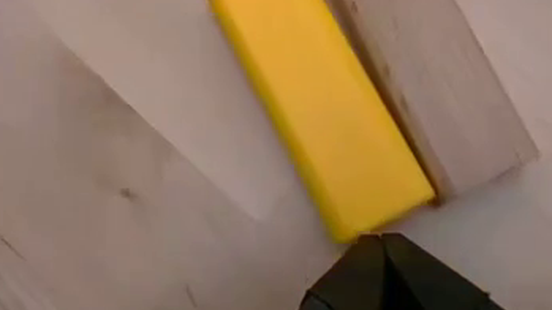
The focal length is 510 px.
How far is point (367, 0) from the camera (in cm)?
12.3
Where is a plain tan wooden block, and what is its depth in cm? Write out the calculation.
Location: (424, 59)
Edge pixels: (369, 70), (463, 18)
Span in pixels = sqrt((463 - 369)^2 + (70 - 18)^2) = 107 px
Real span ≈ 2.6 cm
Distance = focal length * real span / span in pixels = 510 * 2.6 / 107 = 12.4 cm
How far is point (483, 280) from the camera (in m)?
0.123
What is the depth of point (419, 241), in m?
0.125
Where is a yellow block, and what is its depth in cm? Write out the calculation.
Location: (351, 154)
Edge pixels: (268, 108), (358, 61)
Span in pixels = sqrt((358 - 268)^2 + (108 - 61)^2) = 102 px
Real span ≈ 2.4 cm
Distance = focal length * real span / span in pixels = 510 * 2.4 / 102 = 12.0 cm
